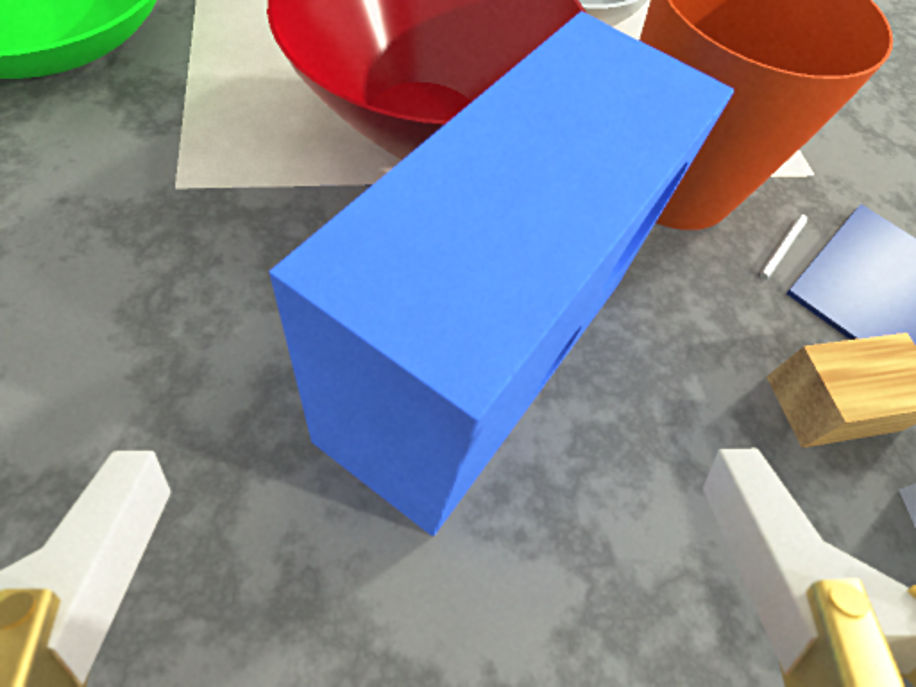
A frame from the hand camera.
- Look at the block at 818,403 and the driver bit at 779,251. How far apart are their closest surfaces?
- Around 4.7 centimetres.
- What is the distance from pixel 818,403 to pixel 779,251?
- Around 9.0 centimetres.
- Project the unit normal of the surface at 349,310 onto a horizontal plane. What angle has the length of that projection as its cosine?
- Around 90°.
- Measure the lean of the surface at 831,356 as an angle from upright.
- Around 90°.
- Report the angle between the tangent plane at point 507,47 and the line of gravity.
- Around 37°.
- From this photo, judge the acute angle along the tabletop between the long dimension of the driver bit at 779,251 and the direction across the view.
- Around 51°.
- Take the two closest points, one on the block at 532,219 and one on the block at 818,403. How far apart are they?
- Around 7.2 centimetres.
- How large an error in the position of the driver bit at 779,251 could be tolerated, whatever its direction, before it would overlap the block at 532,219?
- Around 7.1 centimetres.
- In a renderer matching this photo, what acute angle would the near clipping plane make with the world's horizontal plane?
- Around 31°.
